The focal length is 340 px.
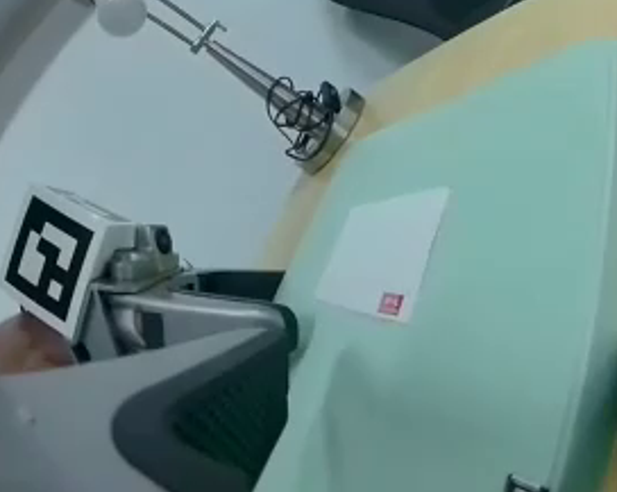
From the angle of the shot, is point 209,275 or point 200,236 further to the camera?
point 200,236

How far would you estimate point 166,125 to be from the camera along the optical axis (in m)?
0.850

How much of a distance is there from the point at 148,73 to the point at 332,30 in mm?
540

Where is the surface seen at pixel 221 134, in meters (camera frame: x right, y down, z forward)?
(-0.232, -0.270, 0.895)

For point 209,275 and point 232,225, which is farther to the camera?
point 232,225

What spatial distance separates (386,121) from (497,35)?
0.165 metres

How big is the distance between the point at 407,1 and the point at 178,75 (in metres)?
0.635

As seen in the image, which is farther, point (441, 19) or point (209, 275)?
point (441, 19)

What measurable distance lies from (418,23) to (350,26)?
0.951 ft

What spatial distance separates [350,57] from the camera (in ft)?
3.238

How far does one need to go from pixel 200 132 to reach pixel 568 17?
85.7 centimetres

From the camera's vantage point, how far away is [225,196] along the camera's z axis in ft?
2.986

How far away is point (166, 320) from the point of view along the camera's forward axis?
18.0cm

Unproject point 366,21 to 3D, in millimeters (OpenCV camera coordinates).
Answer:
(140, -731, 987)

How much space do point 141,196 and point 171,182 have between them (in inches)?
2.95

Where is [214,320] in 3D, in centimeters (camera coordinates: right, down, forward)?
(-4.5, 3.5, 17.6)

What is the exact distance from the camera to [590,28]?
134 mm

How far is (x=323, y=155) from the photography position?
0.481 m

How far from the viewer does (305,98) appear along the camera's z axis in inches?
19.22

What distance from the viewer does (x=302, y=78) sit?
37.38 inches

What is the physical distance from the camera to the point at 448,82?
0.912 feet
